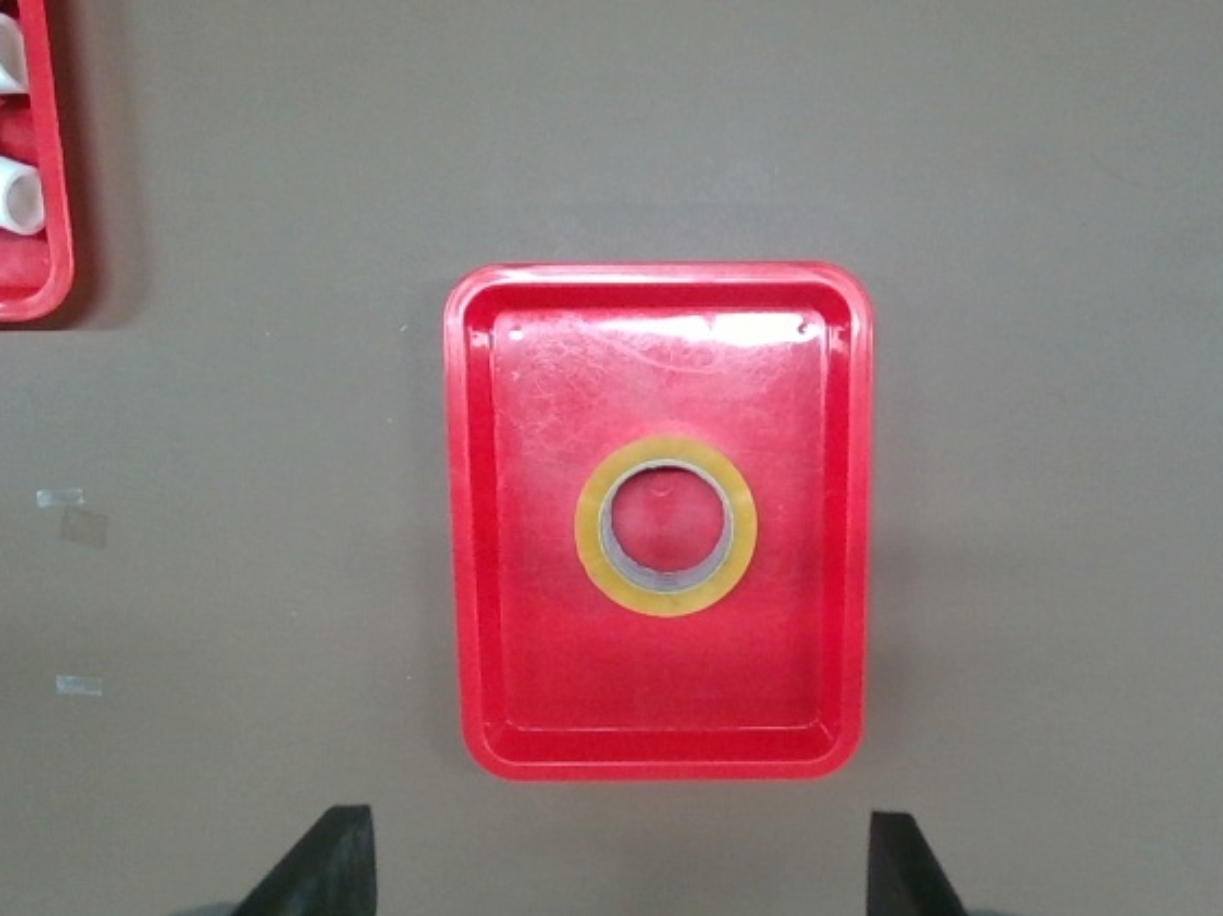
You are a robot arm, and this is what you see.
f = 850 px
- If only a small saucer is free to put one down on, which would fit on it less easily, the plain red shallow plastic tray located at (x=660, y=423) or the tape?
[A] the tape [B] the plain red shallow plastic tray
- [B]
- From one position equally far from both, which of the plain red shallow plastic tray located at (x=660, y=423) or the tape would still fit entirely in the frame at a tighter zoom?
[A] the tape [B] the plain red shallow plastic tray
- [A]
